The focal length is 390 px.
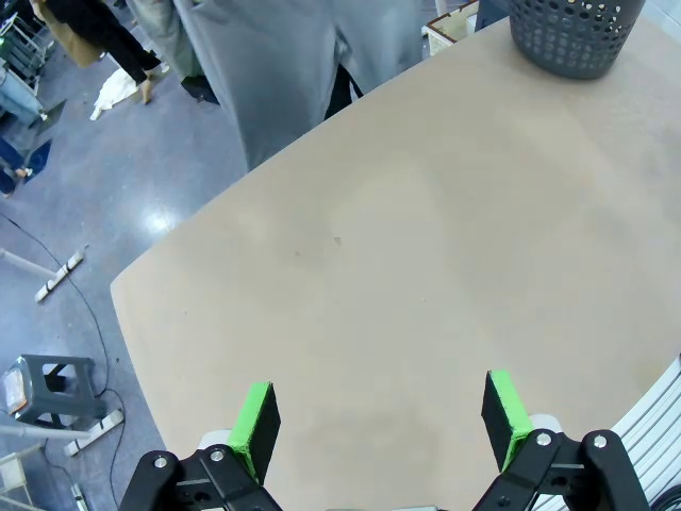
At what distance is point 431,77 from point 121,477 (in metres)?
1.891

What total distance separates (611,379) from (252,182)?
0.560 m

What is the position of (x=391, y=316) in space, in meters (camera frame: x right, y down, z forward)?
(0.062, 0.067, 0.452)

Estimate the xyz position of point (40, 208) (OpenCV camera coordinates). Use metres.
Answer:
(-2.080, -0.367, 2.102)

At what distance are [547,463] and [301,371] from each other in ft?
1.325

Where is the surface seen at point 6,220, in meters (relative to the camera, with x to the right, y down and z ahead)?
(-2.649, -0.317, 2.235)

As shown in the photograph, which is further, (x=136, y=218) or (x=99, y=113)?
(x=99, y=113)

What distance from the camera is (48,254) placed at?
75.57 inches

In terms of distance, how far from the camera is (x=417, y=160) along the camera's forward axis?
510 mm

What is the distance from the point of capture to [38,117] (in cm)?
250.5

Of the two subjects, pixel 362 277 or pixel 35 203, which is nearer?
pixel 362 277

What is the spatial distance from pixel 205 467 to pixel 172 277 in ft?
1.687

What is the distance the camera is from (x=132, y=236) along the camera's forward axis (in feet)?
5.732

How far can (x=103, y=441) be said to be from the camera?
4.714 feet

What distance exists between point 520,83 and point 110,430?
1955 millimetres

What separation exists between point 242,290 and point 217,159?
56.22 inches

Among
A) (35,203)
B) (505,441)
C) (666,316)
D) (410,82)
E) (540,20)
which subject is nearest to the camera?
(505,441)

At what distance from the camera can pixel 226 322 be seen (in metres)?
0.505

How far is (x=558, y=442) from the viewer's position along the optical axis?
8.1 cm

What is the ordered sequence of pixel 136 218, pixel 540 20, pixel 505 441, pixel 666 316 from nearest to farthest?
1. pixel 505 441
2. pixel 666 316
3. pixel 540 20
4. pixel 136 218

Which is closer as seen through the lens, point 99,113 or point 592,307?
point 592,307

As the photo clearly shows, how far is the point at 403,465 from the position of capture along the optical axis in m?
0.391

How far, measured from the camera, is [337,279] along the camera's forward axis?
483 mm
